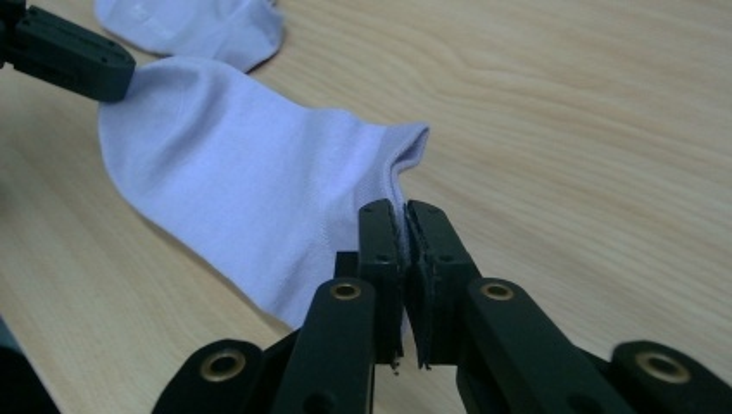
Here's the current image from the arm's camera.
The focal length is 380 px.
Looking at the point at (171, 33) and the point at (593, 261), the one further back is the point at (171, 33).
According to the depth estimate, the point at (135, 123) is 0.181 metres from the camera.
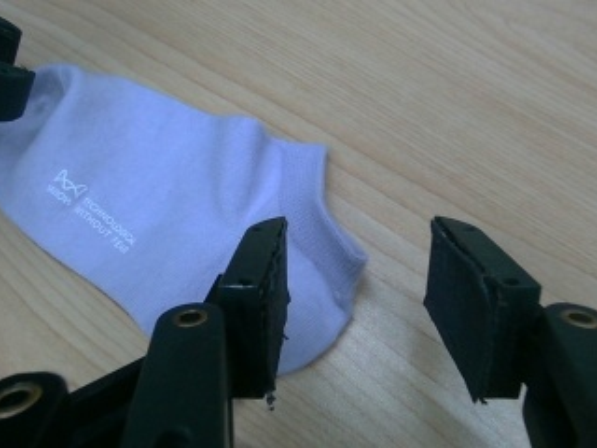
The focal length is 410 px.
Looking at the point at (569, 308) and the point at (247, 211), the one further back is the point at (247, 211).
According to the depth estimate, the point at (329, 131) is 0.167 metres from the camera.
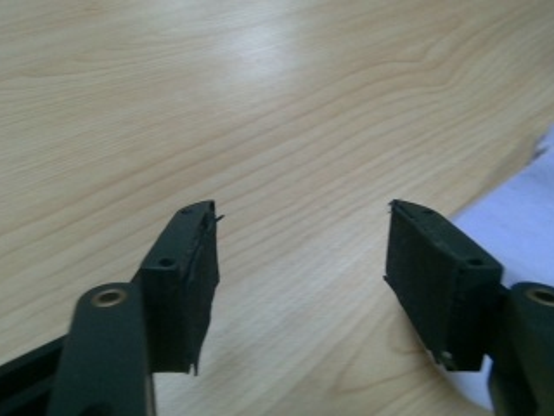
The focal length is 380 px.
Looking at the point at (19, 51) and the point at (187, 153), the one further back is the point at (19, 51).
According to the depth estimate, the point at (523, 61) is 0.258 metres from the camera.
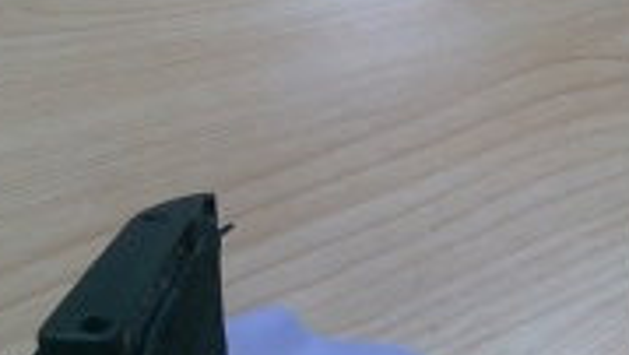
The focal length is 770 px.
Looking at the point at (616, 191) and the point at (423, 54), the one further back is the point at (423, 54).
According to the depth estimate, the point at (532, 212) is 0.227 metres from the camera.
